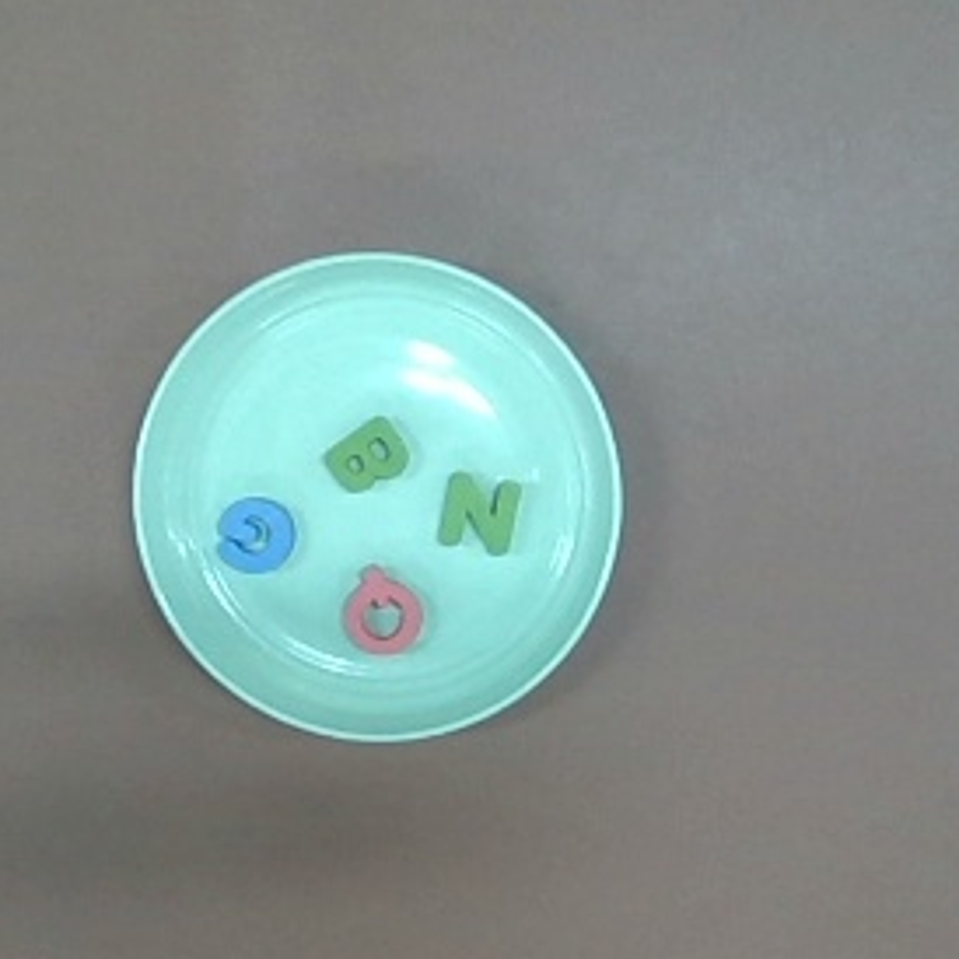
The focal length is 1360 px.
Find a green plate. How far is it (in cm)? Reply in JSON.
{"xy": [379, 495], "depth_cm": 57.1}
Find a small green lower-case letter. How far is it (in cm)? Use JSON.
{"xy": [467, 512], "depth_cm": 57.0}
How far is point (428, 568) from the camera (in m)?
0.58
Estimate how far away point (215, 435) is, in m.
0.56
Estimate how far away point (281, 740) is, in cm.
59.5
